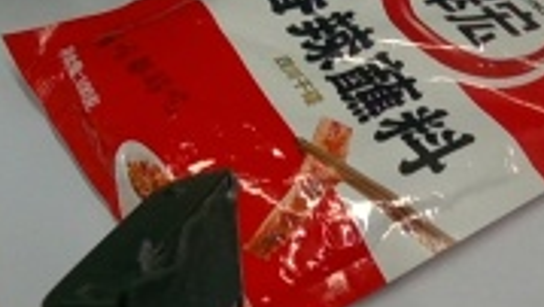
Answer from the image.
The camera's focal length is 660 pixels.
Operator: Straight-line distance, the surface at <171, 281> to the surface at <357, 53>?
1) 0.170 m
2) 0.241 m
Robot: 1)
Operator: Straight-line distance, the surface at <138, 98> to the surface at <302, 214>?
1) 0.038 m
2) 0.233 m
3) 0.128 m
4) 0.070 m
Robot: 4)
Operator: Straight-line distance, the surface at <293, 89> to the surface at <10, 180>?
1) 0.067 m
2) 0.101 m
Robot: 2)
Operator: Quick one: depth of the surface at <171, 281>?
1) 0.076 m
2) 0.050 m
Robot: 1)
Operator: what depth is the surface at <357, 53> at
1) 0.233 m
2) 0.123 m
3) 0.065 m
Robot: 1)
